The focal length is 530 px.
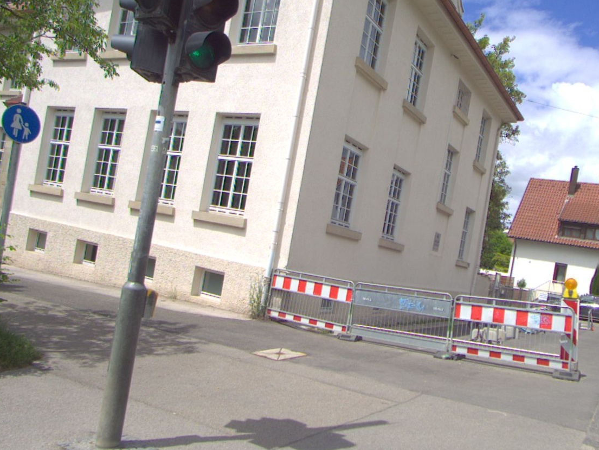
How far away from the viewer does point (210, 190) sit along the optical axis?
1377 centimetres

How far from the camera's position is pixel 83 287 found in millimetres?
13798

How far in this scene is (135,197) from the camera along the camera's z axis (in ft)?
49.3

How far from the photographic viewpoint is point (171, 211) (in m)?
14.0

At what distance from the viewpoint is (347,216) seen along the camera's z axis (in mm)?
14387

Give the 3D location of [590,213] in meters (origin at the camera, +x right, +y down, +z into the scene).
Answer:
(21.20, -0.86, 37.34)

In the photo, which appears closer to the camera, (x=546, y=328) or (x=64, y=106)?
(x=546, y=328)

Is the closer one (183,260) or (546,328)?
(546,328)

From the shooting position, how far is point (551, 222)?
38.5m

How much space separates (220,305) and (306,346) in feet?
13.9

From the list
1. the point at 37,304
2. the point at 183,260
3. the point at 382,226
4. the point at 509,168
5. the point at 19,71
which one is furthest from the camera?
the point at 509,168

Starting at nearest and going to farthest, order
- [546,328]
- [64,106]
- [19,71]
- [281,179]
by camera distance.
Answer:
[19,71] < [546,328] < [281,179] < [64,106]

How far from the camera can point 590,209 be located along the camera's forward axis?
3772 cm

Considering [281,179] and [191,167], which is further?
[191,167]

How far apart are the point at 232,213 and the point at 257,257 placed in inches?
58.3

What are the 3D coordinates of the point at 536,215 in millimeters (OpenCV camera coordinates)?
(18149, -717, 39550)

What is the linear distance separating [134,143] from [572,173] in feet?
117

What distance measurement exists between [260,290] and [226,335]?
10.1 feet

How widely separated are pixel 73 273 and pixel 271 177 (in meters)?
7.26

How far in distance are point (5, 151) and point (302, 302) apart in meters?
15.0

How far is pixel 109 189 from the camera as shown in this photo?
53.1ft

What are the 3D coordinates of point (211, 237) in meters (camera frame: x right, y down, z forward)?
(-2.11, 0.30, 13.33)

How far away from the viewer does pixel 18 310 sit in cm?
929
